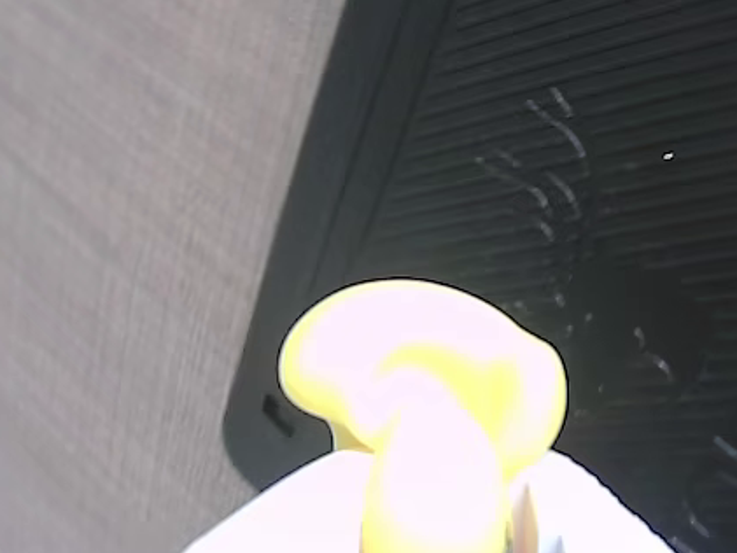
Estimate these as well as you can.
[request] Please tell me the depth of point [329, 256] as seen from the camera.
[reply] 17.4 centimetres
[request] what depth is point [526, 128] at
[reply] 14.1 centimetres
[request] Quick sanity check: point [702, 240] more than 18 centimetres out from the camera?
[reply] No
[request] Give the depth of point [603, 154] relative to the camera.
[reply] 13.4 centimetres
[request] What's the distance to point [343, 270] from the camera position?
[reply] 17.3 centimetres
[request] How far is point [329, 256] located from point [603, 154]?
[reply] 5.8 centimetres
